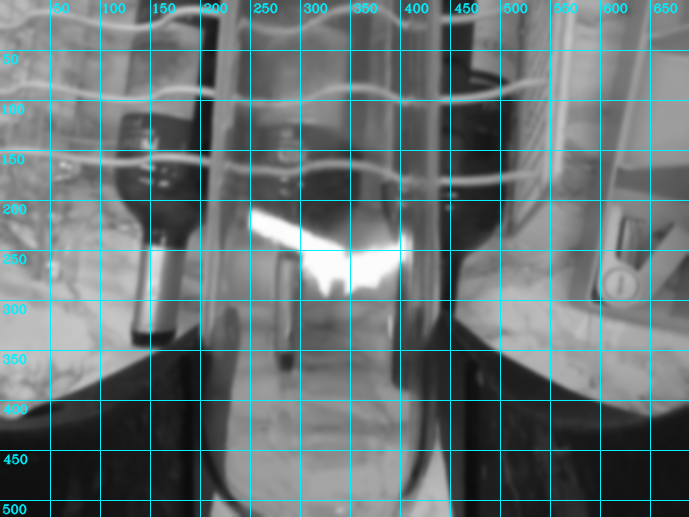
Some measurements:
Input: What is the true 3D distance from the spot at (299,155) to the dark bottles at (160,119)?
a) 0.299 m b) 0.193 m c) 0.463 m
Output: b
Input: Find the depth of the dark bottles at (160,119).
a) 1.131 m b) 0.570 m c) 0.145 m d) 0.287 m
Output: d
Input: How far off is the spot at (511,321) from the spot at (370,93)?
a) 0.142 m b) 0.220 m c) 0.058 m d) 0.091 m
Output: b
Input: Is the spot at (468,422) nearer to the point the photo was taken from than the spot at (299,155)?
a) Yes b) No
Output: a
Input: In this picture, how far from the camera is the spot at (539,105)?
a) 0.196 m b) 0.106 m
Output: a
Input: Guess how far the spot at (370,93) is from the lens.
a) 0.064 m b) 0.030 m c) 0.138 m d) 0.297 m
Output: c
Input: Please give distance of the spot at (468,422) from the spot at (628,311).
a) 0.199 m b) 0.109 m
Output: a
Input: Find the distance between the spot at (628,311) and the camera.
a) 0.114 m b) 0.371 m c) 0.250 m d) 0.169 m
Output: c
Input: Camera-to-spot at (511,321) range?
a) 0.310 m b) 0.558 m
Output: a
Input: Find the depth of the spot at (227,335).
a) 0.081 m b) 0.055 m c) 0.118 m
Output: c
